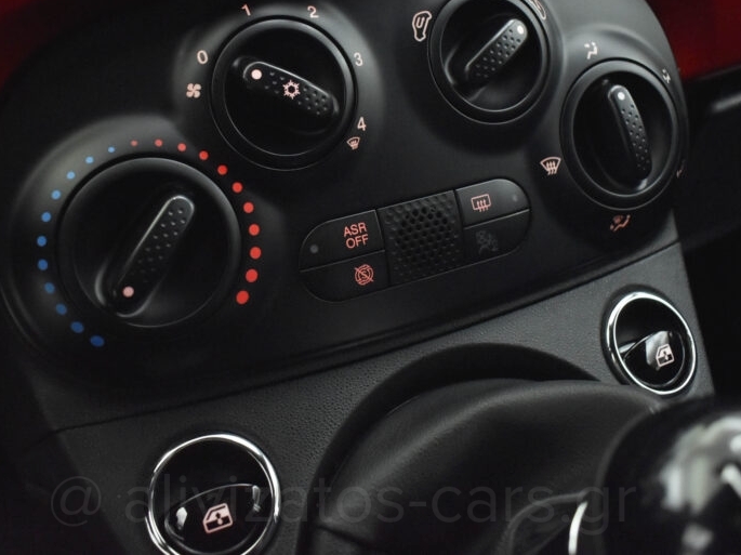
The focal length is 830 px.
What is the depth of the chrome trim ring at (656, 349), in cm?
31.9
